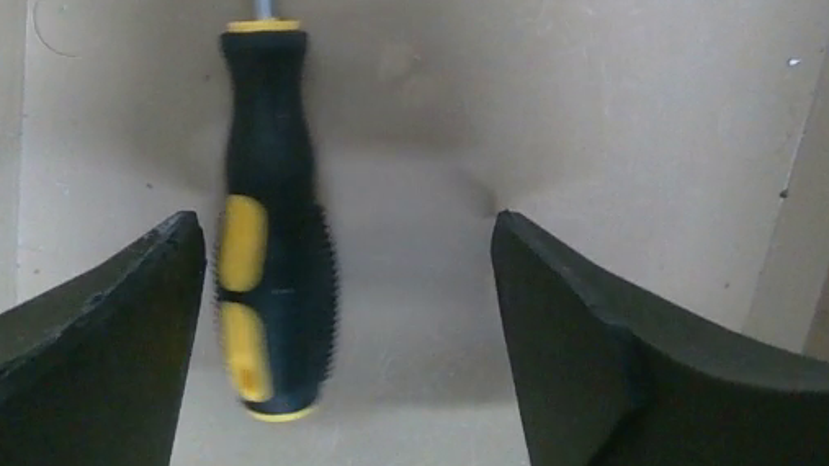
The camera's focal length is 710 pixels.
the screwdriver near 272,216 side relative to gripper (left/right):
left
